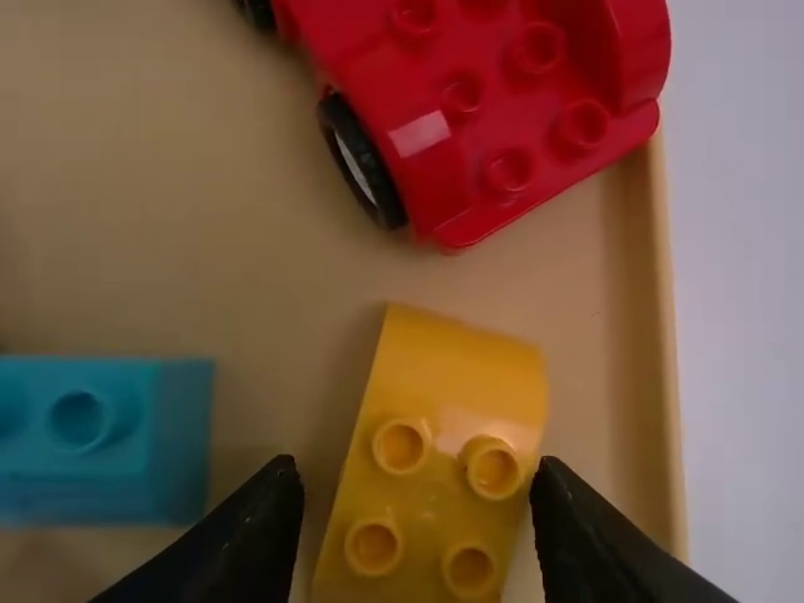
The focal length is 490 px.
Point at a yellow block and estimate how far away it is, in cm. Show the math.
Position in the image: (431, 503)
Endpoints: (349, 451), (526, 499)
Span in the image = √((526 − 349)² + (499 − 451)²) = 183 px
Physical span ≈ 3.2 cm
Depth = focal length × physical span / span in the image = 490 × 3.2 / 183 = 8.6 cm
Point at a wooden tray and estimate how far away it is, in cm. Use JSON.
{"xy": [180, 214], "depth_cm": 10.4}
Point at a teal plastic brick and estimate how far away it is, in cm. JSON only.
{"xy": [104, 439], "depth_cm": 7.0}
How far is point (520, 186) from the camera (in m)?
0.087
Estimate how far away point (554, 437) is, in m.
0.106
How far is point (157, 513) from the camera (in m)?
0.079
